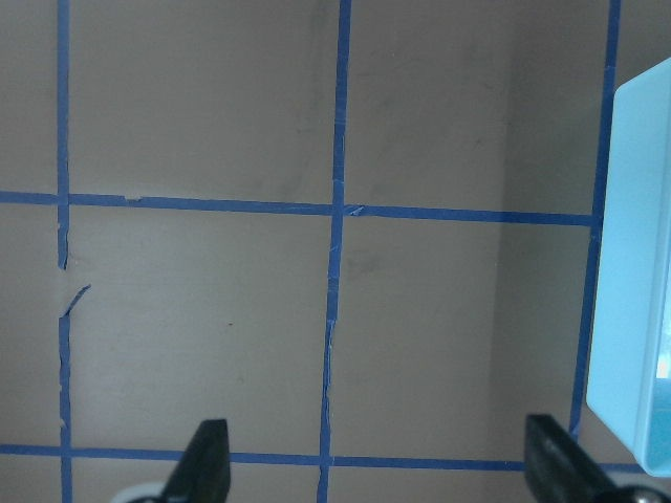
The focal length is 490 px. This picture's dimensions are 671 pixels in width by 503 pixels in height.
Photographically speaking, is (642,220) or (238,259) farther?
(238,259)

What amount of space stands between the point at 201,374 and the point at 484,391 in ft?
0.878

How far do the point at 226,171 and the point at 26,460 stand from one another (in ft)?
1.113

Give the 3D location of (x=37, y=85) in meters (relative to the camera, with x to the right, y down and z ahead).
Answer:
(-0.263, -0.146, 0.424)

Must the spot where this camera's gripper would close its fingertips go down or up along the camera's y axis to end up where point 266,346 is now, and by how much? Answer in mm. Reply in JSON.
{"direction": "down", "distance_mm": 31}

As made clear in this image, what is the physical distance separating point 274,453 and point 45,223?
0.982 ft

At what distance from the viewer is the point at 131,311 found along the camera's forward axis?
44.9 cm

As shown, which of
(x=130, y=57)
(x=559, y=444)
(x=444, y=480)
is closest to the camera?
(x=559, y=444)

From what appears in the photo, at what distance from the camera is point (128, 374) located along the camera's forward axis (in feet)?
1.496

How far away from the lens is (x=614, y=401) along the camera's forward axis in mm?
411

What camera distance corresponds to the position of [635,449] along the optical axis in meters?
0.378

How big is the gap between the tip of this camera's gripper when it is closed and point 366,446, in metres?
0.334

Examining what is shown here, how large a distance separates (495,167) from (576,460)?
0.355 m

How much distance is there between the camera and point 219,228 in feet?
1.447

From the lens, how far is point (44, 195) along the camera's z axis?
43.5 cm

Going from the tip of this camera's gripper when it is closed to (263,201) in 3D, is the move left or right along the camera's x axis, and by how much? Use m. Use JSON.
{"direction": "left", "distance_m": 0.078}

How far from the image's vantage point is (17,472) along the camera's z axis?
46.6 cm

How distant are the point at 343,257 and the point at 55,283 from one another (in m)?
0.265

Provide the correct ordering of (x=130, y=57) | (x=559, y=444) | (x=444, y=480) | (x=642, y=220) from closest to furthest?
(x=559, y=444), (x=642, y=220), (x=130, y=57), (x=444, y=480)

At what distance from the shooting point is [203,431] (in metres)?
0.137

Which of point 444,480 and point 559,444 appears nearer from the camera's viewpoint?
point 559,444

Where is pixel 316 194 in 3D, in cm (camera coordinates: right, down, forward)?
(-1.9, -5.1, 43.9)

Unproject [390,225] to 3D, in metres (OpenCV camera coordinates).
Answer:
(0.048, -0.023, 0.443)

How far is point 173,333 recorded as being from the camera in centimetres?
45.2

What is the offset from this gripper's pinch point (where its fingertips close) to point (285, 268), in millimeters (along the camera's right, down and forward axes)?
(-59, -42, 286)

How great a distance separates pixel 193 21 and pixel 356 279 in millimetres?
267
